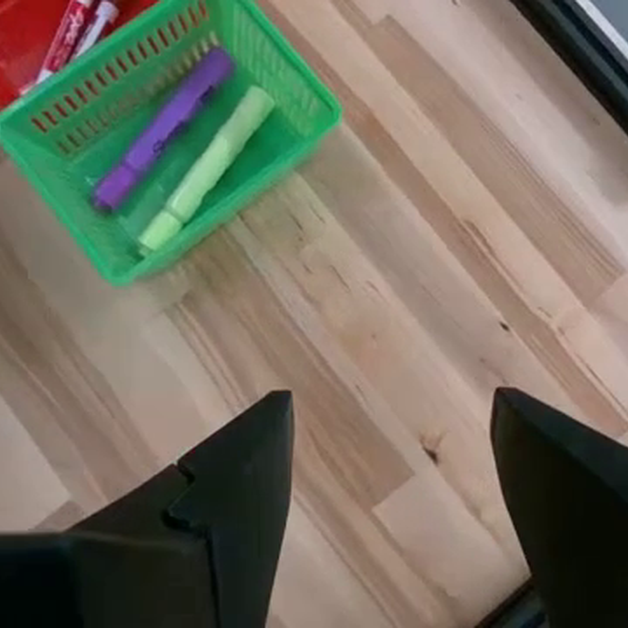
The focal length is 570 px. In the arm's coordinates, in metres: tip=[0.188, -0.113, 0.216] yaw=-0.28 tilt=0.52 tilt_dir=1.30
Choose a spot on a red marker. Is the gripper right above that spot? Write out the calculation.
Red marker: at (74, 34)
Spot straight below the gripper: (365, 407)
Error right in the image: about -0.179 m
Error up in the image: about 0.228 m
Image right, in the arm's axes = (cos(yaw), sin(yaw)) = (cos(-0.28), sin(-0.28)) = (0.961, -0.276)
Image up, in the arm's axes = (-sin(yaw), cos(yaw)) = (0.276, 0.961)
Move = error right * image right + error up * image up = -0.179 * (0.961, -0.276) + 0.228 * (0.276, 0.961) = (-0.109, 0.269) m
Target = tip + move = (0.188, -0.113) + (-0.109, 0.269) = (0.079, 0.156) m
Distance to move = sqrt((-0.109)^2 + 0.269^2) = 0.290 m
Lined up (within 0.02 m)? 0.290 >= 0.02, so no
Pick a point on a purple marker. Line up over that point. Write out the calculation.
Purple marker: at (213, 70)
Spot straight below the gripper: (365, 407)
Error right in the image: about -0.091 m
Error up in the image: about 0.201 m
Image right, in the arm's axes = (cos(yaw), sin(yaw)) = (cos(-0.28), sin(-0.28)) = (0.961, -0.276)
Image up, in the arm's axes = (-sin(yaw), cos(yaw)) = (0.276, 0.961)
Move = error right * image right + error up * image up = -0.091 * (0.961, -0.276) + 0.201 * (0.276, 0.961) = (-0.032, 0.218) m
Target = tip + move = (0.188, -0.113) + (-0.032, 0.218) = (0.156, 0.105) m
Distance to move = sqrt((-0.032)^2 + 0.218^2) = 0.220 m
Lined up to begin with (within 0.02 m)? 0.220 >= 0.02, so no
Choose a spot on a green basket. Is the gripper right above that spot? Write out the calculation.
Green basket: at (65, 131)
Spot straight below the gripper: (365, 407)
Error right in the image: about -0.172 m
Error up in the image: about 0.157 m
Image right, in the arm's axes = (cos(yaw), sin(yaw)) = (cos(-0.28), sin(-0.28)) = (0.961, -0.276)
Image up, in the arm's axes = (-sin(yaw), cos(yaw)) = (0.276, 0.961)
Move = error right * image right + error up * image up = -0.172 * (0.961, -0.276) + 0.157 * (0.276, 0.961) = (-0.122, 0.198) m
Target = tip + move = (0.188, -0.113) + (-0.122, 0.198) = (0.066, 0.085) m
Distance to move = sqrt((-0.122)^2 + 0.198^2) = 0.233 m
Lined up (within 0.02 m)? 0.233 >= 0.02, so no
